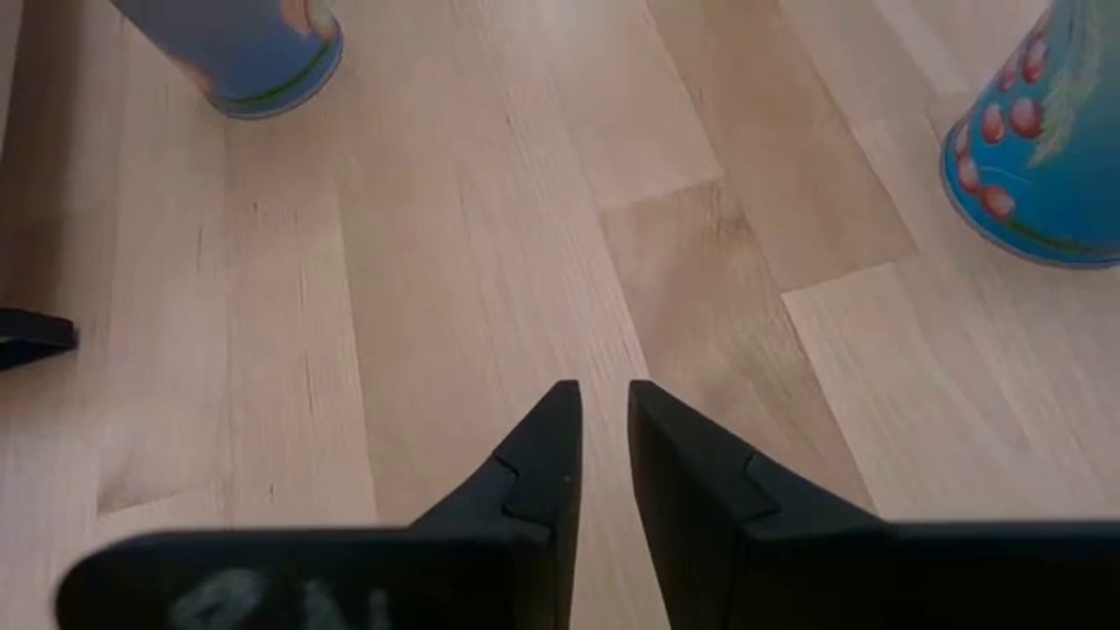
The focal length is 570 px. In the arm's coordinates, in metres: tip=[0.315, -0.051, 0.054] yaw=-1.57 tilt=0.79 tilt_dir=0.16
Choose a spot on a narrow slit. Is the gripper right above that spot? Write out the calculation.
Narrow slit: pixel (602, 436)
Going straight down, the gripper lands at: (630, 466)
Error right in the image ≈ -0.008 m
Error up in the image ≈ 0.009 m
Image right, in the arm's axes = (cos(yaw), sin(yaw)) = (cos(-1.57), sin(-1.57)) = (0.001, -1.000)
Image up, in the arm's axes = (-sin(yaw), cos(yaw)) = (1.000, 0.001)
Move = error right * image right + error up * image up = -0.008 * (0.001, -1.000) + 0.009 * (1.000, 0.001) = (0.009, 0.008) m
Goal = tip + move = (0.315, -0.051) + (0.009, 0.008) = (0.324, -0.043) m
Length of the move = sqrt(0.009^2 + 0.008^2) = 0.012 m
Lined up (within 0.02 m)? 0.012 < 0.02, so yes
